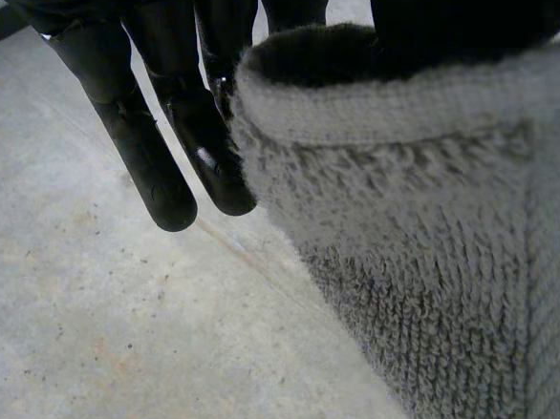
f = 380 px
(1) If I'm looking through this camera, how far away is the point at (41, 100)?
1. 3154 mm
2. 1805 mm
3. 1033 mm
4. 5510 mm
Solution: 3.
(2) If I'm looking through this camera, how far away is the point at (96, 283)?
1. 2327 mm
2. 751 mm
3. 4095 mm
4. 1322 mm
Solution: 2.
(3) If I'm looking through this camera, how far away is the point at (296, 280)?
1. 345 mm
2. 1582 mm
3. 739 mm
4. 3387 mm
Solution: 3.
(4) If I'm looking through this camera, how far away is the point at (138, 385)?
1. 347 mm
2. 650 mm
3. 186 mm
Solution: 2.
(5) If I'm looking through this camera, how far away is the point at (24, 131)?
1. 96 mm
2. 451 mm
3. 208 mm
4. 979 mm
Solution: 4.
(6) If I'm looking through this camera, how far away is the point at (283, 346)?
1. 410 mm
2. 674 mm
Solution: 2.
